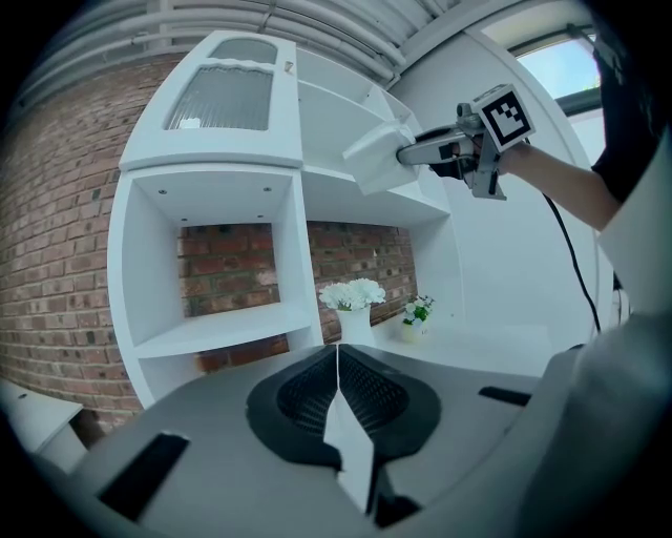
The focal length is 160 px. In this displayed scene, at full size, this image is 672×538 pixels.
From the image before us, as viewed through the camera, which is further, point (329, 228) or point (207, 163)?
point (329, 228)

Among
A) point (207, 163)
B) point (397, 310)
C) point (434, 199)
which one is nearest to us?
point (207, 163)

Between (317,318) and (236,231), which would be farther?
(236,231)

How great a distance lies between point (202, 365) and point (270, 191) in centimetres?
51.8

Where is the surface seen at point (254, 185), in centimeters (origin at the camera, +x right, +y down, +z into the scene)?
(-14.0, -14.3, 23.7)

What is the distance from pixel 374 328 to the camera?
1.922 ft

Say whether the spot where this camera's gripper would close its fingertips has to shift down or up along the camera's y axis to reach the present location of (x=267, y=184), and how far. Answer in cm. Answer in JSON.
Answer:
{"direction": "up", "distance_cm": 19.9}

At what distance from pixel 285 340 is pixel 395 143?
58.4cm

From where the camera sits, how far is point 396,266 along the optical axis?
844 millimetres

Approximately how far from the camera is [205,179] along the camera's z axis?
7.12 inches

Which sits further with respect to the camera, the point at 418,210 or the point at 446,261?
the point at 446,261

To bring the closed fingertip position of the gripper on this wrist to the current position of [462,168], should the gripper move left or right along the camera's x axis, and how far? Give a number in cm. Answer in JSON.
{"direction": "right", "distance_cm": 18.2}

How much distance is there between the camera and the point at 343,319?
1.065 feet

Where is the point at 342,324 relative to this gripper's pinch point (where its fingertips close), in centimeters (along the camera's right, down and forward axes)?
(0.7, 6.6, 21.9)

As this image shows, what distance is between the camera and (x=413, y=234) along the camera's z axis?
782mm

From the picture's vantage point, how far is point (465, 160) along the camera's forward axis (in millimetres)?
161

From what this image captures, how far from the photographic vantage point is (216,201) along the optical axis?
9.78 inches

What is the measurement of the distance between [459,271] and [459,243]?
12.6 cm

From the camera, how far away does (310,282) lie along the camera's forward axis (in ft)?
0.772

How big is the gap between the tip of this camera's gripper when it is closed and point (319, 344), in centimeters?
14.2

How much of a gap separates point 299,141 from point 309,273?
0.231m

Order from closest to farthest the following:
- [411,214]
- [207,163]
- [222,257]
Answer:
[207,163], [222,257], [411,214]

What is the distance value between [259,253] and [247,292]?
128 millimetres

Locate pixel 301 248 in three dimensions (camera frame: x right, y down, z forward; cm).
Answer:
(-5.1, -3.0, 23.3)

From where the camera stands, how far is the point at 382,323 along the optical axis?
613mm

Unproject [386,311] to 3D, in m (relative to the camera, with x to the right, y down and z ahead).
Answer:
(0.258, 0.218, 0.768)

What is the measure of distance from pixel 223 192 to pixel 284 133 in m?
0.147
